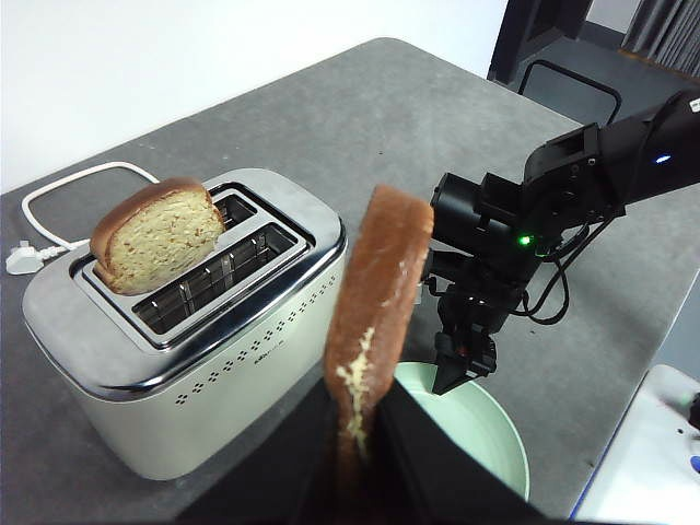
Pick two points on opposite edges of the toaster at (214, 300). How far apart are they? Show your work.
Real span ~ 25.0 cm
Edges: (78, 396), (338, 215)
Span in the image = sqrt((338 - 78)**2 + (396 - 215)**2) = 317 px
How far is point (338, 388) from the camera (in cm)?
9.7
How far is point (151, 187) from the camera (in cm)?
38.7
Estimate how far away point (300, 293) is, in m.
0.412
